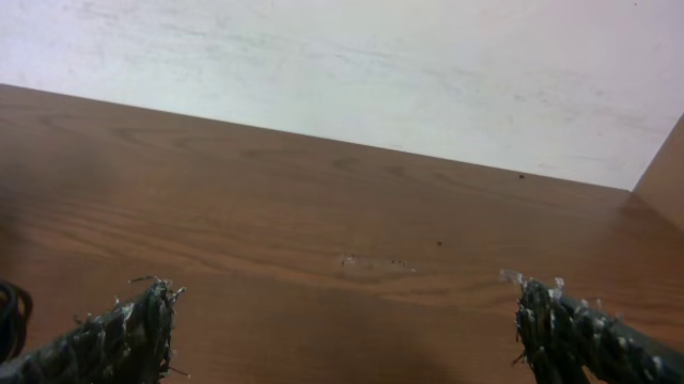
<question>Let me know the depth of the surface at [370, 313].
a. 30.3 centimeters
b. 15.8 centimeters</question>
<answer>a</answer>
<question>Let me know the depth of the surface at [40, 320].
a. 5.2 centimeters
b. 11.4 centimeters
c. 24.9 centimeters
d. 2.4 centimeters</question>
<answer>c</answer>
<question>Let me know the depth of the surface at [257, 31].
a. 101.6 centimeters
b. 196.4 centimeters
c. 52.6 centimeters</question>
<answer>c</answer>
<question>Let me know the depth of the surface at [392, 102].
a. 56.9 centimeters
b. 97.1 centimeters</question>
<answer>a</answer>
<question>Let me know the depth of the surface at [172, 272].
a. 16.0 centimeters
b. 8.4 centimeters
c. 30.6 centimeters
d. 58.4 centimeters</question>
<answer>c</answer>
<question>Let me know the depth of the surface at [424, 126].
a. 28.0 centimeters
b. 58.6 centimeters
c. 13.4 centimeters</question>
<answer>b</answer>
